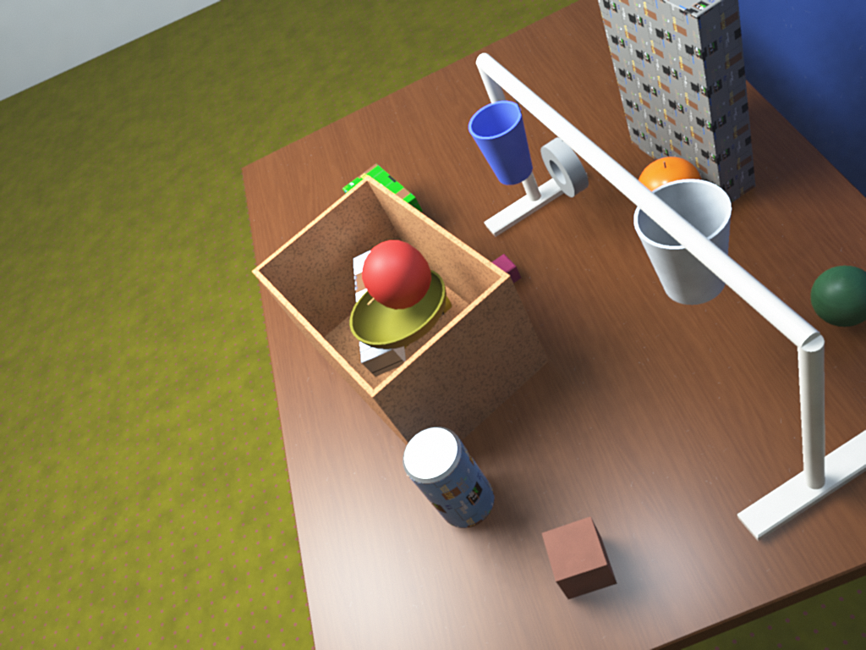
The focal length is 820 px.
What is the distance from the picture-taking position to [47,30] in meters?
3.532

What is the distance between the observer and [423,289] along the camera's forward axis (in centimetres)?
95.9

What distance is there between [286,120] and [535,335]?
2.012 m

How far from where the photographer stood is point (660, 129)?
1.089 m

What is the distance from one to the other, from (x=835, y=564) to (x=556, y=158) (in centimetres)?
49.2

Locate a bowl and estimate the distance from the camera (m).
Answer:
(397, 322), 1.004 m

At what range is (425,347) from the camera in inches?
34.64

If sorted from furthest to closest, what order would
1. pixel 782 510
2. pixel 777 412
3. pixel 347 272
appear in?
pixel 347 272, pixel 777 412, pixel 782 510

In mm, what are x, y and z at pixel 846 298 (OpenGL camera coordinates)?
(434, 28, -860)

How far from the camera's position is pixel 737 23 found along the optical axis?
883 millimetres

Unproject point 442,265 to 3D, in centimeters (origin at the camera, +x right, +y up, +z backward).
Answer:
(1.3, 7.9, -108.6)

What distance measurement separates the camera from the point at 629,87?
1094 mm

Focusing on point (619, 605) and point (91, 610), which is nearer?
point (619, 605)

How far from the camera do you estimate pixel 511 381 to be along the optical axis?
0.997 meters

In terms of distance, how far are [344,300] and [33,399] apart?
158.6 centimetres

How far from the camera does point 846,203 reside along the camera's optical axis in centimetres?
100.1

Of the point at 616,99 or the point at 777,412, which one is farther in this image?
the point at 616,99

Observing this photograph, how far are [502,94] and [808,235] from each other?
0.414 m
